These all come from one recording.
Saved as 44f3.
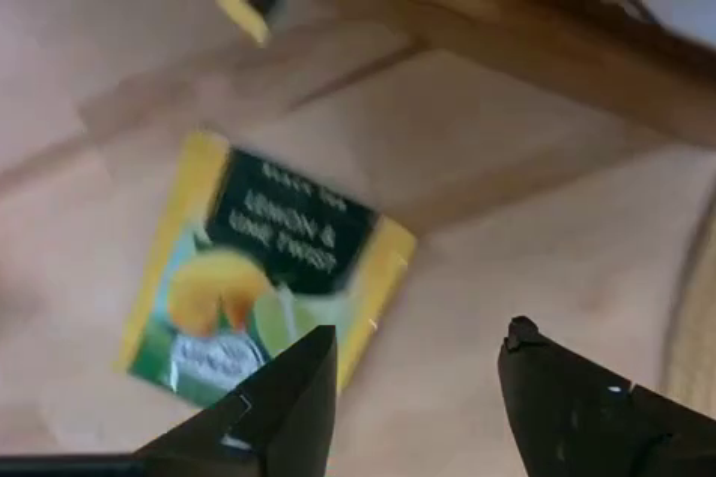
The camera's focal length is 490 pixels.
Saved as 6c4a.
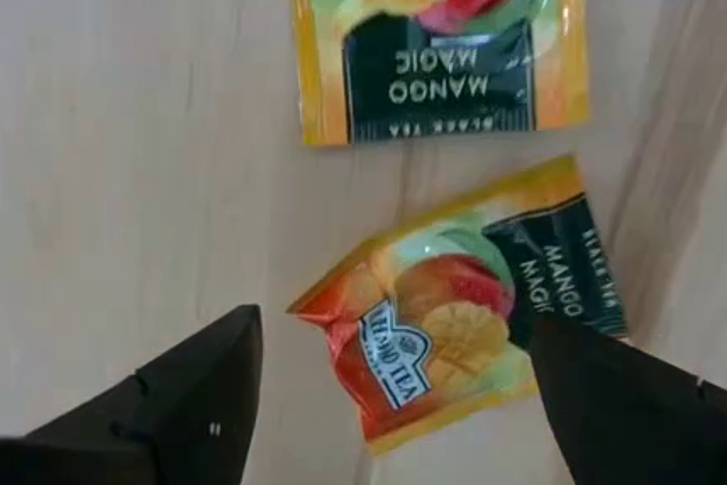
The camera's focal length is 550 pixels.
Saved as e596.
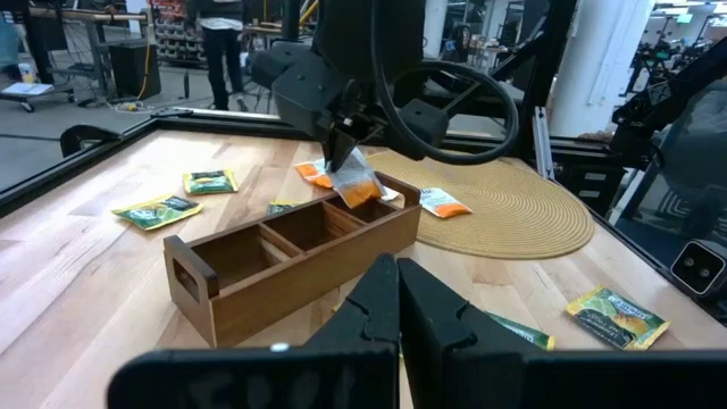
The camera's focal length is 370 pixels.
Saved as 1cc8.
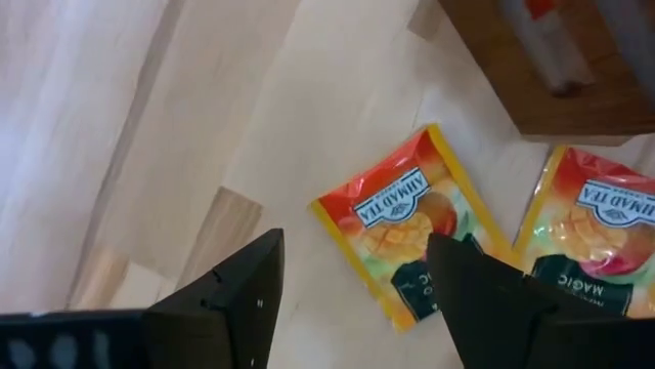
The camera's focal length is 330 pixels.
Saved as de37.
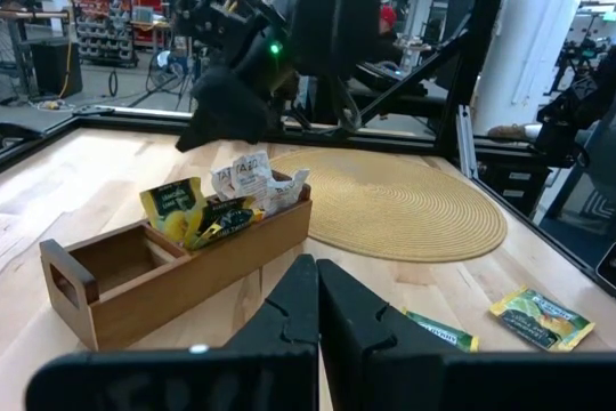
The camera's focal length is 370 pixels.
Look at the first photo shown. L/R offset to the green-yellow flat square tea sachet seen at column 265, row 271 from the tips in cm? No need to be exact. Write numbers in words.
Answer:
left four centimetres
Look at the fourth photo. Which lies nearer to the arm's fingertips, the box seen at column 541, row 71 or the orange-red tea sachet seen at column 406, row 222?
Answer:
the orange-red tea sachet
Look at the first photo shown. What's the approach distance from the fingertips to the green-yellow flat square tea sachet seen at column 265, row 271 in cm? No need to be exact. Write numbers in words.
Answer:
three centimetres
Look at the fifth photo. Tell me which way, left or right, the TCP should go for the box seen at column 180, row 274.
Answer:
left
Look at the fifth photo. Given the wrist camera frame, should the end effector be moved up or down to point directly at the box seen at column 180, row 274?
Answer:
down
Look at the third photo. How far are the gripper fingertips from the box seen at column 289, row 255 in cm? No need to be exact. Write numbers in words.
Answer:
twenty-two centimetres
